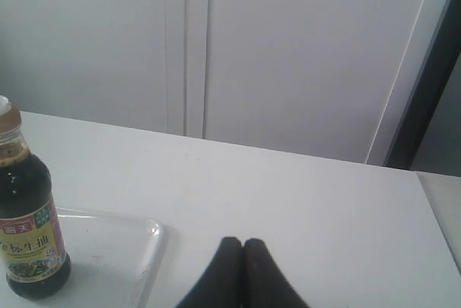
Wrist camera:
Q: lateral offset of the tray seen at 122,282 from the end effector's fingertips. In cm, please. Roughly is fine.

15 centimetres to the left

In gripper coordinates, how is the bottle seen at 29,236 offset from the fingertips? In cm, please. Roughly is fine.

21 centimetres to the left / 13 centimetres down / 23 centimetres forward

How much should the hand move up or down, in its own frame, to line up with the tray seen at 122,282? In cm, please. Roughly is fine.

23 centimetres down

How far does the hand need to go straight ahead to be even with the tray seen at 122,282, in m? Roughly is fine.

0.29 metres

